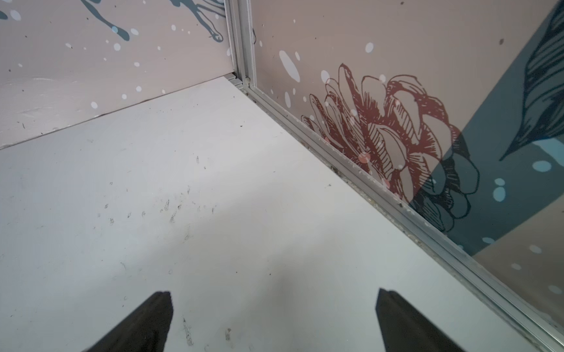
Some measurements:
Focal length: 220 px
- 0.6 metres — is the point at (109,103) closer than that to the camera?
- Yep.
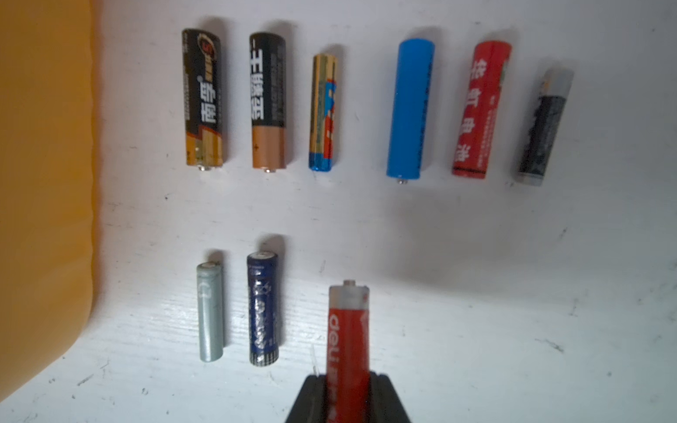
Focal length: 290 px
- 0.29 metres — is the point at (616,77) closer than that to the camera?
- Yep.
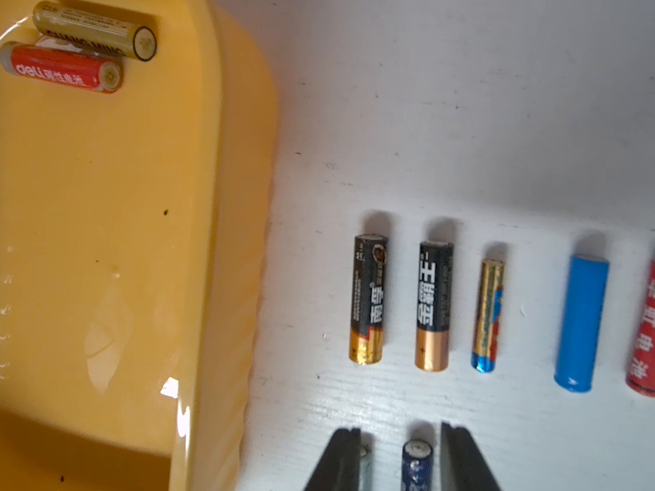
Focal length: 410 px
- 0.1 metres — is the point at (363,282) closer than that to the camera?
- Nope.
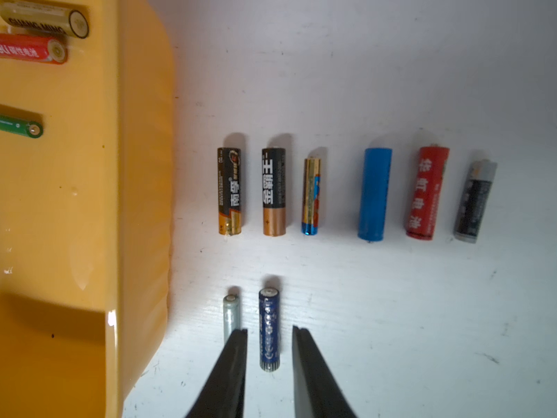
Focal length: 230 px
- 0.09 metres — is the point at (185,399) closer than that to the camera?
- Nope.
